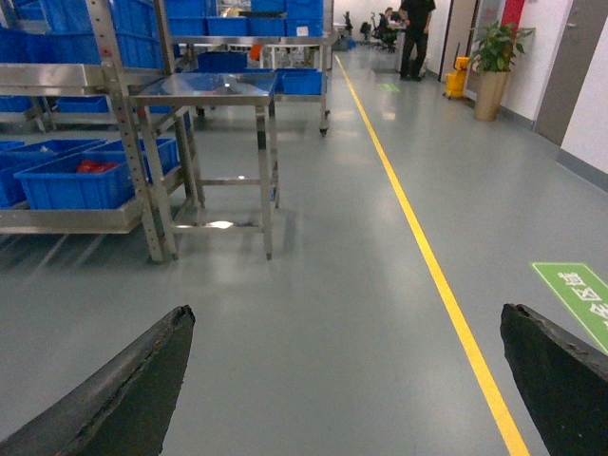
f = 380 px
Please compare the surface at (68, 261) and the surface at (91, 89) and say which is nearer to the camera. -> It's the surface at (91, 89).
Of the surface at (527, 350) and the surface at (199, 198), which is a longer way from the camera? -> I think the surface at (199, 198).
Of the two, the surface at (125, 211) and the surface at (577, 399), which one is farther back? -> The surface at (125, 211) is more distant.
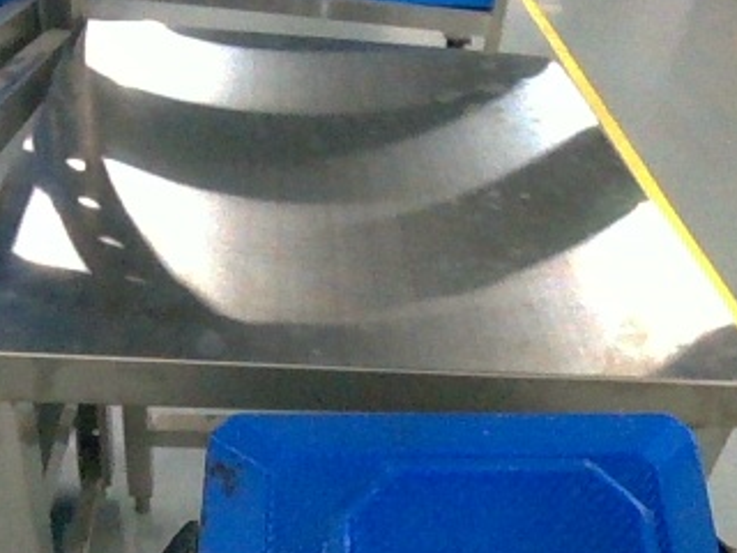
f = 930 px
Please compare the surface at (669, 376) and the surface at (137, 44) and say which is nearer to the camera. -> It's the surface at (669, 376).
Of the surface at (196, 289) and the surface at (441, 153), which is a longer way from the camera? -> I think the surface at (441, 153).
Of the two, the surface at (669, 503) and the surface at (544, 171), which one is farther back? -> The surface at (544, 171) is more distant.
